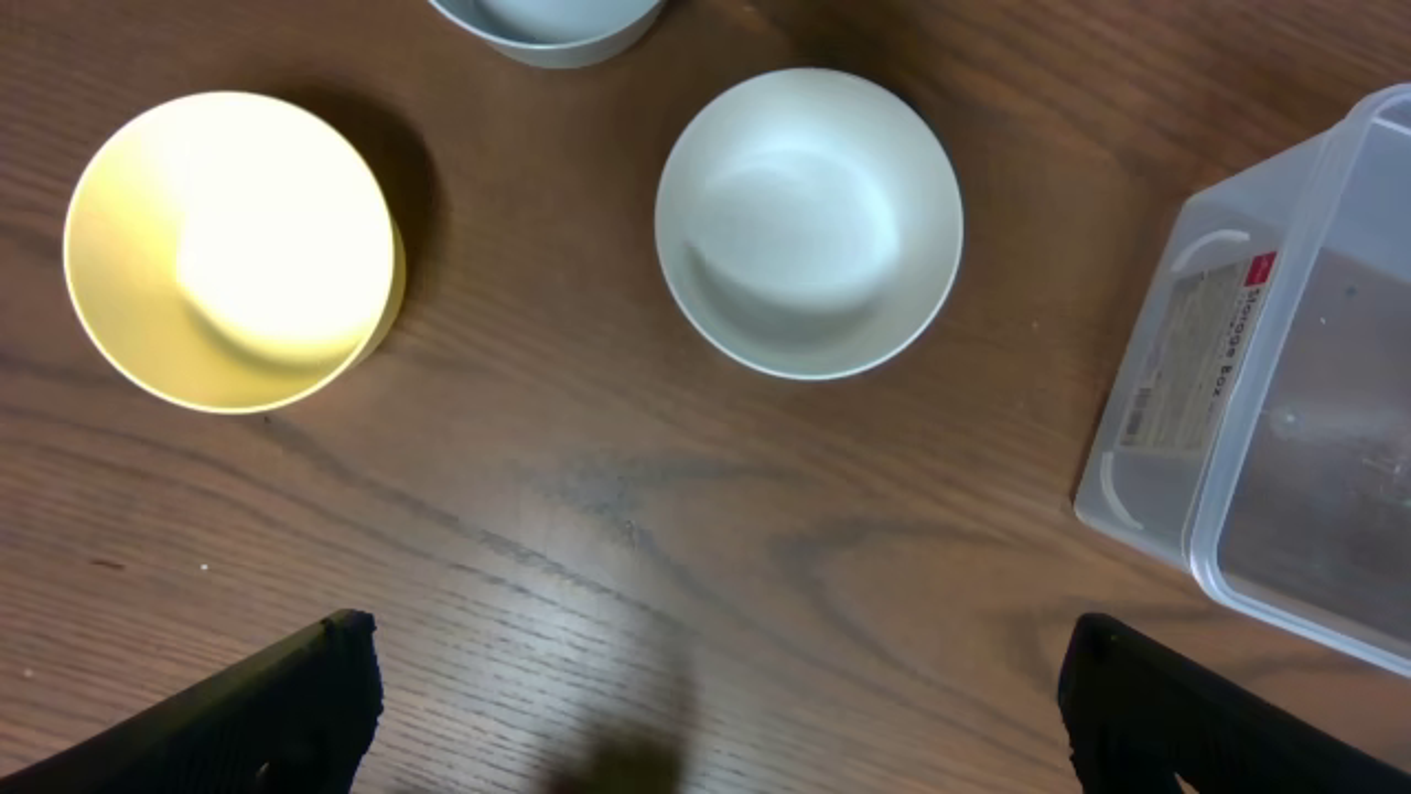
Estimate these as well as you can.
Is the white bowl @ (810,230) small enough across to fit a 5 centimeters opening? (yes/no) no
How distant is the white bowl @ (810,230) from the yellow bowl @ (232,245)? 24.9 centimeters
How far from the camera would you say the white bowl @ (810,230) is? 31.9 centimeters
